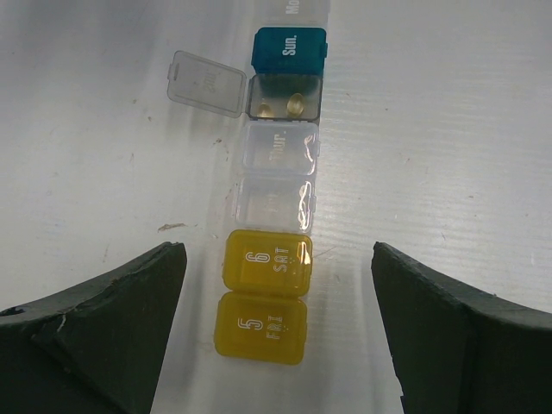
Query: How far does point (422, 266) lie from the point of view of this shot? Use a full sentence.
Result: The estimated depth of point (422, 266) from the camera is 0.112 meters.
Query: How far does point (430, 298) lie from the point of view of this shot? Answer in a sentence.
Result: The distance from the camera to point (430, 298) comes out to 0.090 meters.
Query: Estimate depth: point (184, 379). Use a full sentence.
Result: From where the picture was taken, point (184, 379) is about 0.173 meters away.
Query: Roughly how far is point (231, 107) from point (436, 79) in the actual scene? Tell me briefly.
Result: The Euclidean distance from point (231, 107) to point (436, 79) measures 0.121 meters.
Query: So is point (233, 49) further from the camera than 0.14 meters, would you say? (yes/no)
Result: Yes.
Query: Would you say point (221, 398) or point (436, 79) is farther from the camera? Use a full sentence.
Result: In terms of distance to the camera, between point (221, 398) and point (436, 79) the larger belongs to point (436, 79).
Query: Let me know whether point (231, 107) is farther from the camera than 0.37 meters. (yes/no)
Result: No.
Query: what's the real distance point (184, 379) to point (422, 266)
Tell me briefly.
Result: Point (184, 379) and point (422, 266) sit about 0.132 meters from each other.
